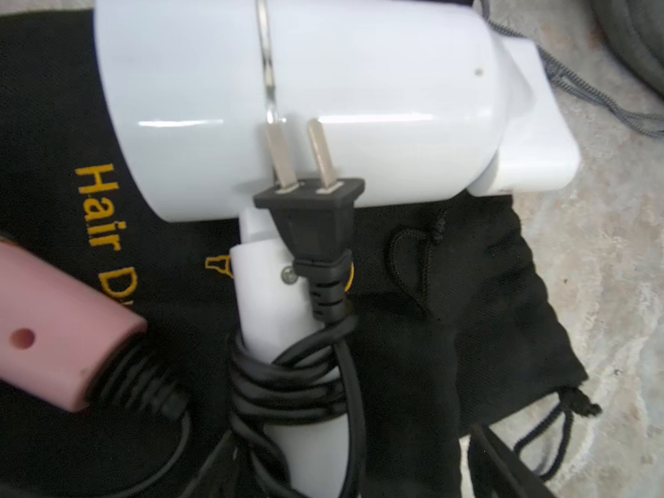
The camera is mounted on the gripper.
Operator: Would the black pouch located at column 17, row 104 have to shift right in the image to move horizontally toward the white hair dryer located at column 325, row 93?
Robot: yes
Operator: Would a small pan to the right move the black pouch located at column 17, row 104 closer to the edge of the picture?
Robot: yes
